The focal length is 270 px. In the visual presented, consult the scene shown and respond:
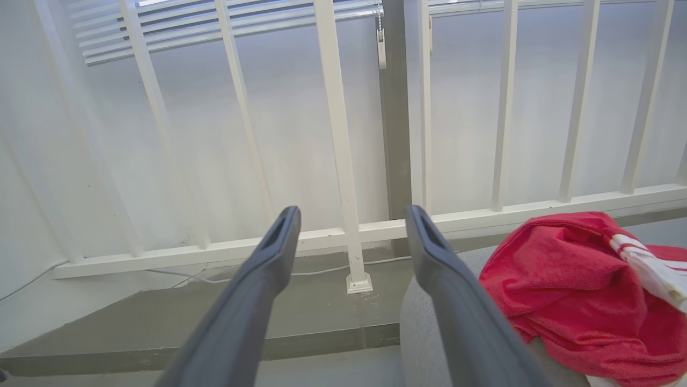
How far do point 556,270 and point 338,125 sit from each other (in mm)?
491

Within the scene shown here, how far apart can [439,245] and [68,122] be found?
101.3 cm

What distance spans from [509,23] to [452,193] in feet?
1.78

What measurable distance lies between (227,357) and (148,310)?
97.3 cm

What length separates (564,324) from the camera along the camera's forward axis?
8.62 inches

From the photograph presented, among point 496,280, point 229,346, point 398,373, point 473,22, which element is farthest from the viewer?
point 473,22

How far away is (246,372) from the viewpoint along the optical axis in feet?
0.20

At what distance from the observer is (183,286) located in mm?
870

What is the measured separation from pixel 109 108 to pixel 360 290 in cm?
94.1

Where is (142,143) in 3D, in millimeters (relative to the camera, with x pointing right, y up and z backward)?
(-649, 158, -823)

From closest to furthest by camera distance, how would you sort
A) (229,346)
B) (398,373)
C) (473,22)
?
(229,346), (398,373), (473,22)

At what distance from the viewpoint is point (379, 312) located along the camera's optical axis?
66.5cm

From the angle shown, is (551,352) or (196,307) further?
(196,307)

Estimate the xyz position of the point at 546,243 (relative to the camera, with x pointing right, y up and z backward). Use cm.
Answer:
(17.9, -4.5, -22.9)

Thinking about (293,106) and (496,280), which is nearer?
(496,280)

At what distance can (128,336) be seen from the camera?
0.68 meters

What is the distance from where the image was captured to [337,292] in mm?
754

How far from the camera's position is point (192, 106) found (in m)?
0.82

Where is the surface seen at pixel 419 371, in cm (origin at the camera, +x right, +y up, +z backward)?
(9.7, -23.0, -33.4)

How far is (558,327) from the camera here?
0.22 m

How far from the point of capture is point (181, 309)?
76.5 cm

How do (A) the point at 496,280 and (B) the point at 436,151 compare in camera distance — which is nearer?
(A) the point at 496,280

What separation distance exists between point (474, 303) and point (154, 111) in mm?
723
